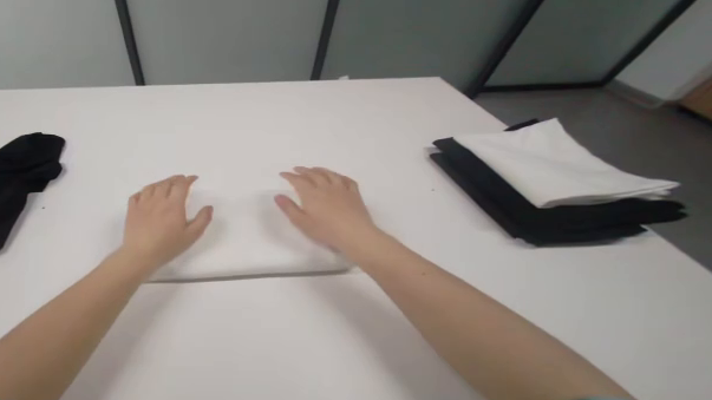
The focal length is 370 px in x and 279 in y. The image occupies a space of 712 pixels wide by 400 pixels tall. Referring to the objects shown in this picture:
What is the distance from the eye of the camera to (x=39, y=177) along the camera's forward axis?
463 millimetres

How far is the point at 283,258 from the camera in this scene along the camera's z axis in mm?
442

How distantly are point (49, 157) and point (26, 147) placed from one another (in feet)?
0.203

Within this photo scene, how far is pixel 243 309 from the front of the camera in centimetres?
38.8

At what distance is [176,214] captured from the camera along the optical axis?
381 millimetres

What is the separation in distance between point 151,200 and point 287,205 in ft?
0.545

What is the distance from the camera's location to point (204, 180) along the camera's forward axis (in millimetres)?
531

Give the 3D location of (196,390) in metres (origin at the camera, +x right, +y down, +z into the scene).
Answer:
(-0.145, 0.238, 0.331)

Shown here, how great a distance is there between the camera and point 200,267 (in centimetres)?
40.6

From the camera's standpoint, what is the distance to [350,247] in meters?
0.402

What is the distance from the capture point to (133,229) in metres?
0.361

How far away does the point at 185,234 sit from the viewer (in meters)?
0.384

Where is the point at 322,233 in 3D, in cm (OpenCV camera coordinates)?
(-3.8, 4.9, 42.1)

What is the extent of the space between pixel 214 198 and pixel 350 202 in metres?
0.189

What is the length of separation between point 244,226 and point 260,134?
30.9 cm

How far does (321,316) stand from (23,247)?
389 mm

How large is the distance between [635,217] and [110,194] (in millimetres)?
727

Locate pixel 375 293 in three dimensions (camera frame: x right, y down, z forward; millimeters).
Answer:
(15, 135, 446)
